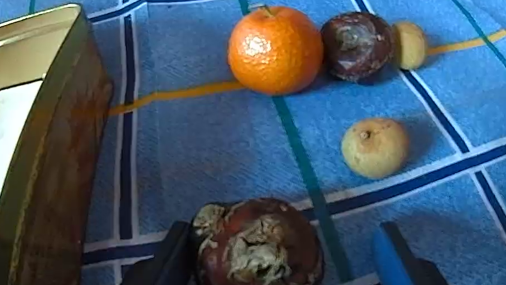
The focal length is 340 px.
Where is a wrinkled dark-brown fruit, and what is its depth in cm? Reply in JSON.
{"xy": [258, 256], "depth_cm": 9.2}
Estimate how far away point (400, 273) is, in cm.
8.5
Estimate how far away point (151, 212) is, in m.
0.13
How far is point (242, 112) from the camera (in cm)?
16.3
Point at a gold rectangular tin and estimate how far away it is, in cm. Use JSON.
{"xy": [15, 117], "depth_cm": 15.2}
